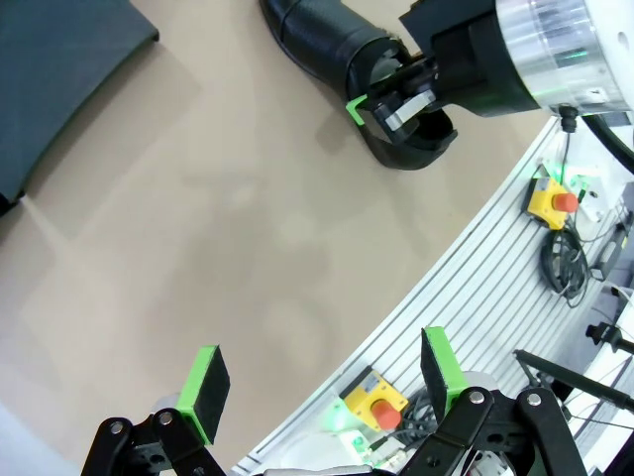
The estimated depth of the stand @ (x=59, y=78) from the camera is 23.9 centimetres.
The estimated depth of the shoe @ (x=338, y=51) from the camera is 29.3 centimetres.
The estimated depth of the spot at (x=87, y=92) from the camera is 25.4 centimetres.
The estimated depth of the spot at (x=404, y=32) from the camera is 38.2 centimetres.
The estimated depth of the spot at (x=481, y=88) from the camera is 16.9 centimetres.
